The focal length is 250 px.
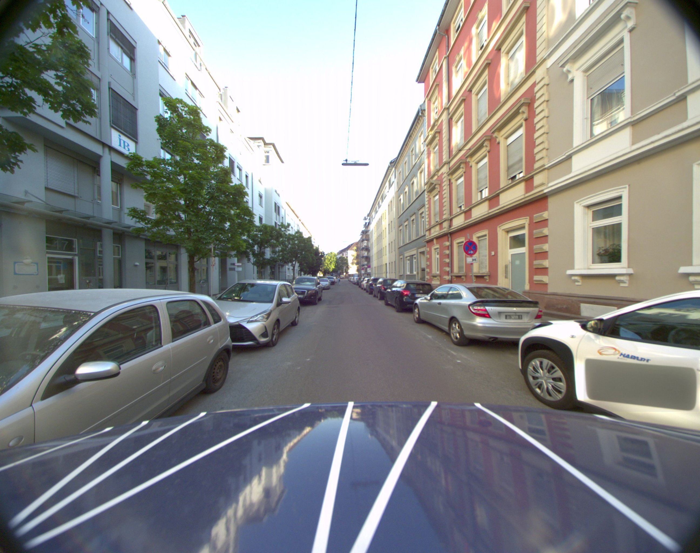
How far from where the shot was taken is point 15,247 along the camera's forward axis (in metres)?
7.44

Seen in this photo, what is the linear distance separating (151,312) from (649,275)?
919 cm

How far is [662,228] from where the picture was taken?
17.1 ft

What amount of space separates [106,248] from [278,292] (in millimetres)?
8286

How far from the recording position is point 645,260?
18.1 feet

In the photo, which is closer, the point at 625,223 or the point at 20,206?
the point at 625,223

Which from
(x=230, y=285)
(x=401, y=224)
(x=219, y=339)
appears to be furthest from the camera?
(x=401, y=224)

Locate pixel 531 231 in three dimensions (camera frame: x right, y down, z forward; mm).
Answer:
(6450, -1703, 8802)

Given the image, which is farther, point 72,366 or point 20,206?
point 20,206

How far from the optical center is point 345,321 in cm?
911

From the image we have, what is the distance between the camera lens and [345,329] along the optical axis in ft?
26.0

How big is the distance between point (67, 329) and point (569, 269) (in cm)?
1036

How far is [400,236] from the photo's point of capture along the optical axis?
95.0ft

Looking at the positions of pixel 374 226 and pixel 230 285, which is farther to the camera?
pixel 374 226

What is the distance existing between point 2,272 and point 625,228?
661 inches

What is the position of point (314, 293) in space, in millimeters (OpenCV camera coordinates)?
(-2118, 809, 13984)

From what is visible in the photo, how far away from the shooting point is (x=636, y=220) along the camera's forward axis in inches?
222

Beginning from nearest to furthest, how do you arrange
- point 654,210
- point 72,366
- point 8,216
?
point 72,366
point 654,210
point 8,216

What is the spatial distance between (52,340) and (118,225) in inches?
496

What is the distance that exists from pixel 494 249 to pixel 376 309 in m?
6.06

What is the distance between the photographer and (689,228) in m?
4.81

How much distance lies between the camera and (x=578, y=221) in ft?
23.1

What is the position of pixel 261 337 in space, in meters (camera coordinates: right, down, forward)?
(-1.88, 1.21, 5.12)
